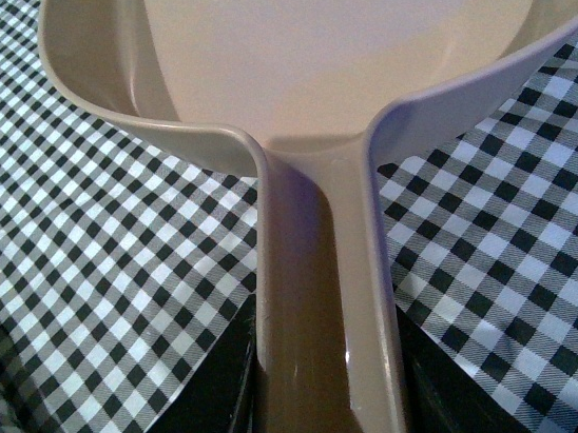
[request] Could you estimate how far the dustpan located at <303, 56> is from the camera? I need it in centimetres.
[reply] 18.5
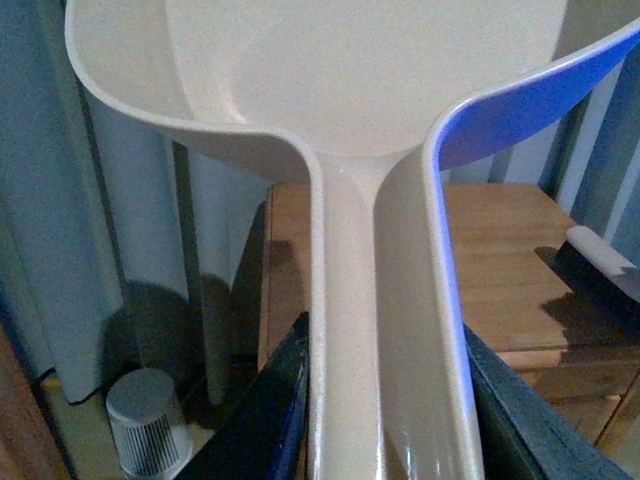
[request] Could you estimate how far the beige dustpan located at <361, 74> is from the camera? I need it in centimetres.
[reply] 18.5
